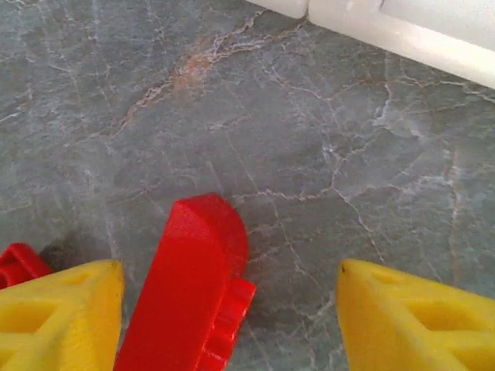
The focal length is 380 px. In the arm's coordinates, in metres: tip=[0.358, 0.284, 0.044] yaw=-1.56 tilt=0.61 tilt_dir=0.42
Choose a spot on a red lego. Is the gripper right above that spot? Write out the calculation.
Red lego: at (191, 279)
Where the gripper would land: (230, 278)
Offset right in the image ≈ -0.007 m
Offset up in the image ≈ 0.001 m
Image right, in the arm's axes = (cos(yaw), sin(yaw)) = (cos(-1.56), sin(-1.56)) = (0.011, -1.000)
Image up, in the arm's axes = (-sin(yaw), cos(yaw)) = (1.000, 0.011)
Move = offset right · image right + offset up · image up = -0.007 · (0.011, -1.000) + 0.001 · (1.000, 0.011) = (0.001, 0.007) m
Goal = tip + move = (0.358, 0.284) + (0.001, 0.007) = (0.359, 0.291) m
Distance to move = √(0.001² + 0.007²) = 0.007 m
Lined up (within 0.02 m)? 0.007 < 0.02, so yes
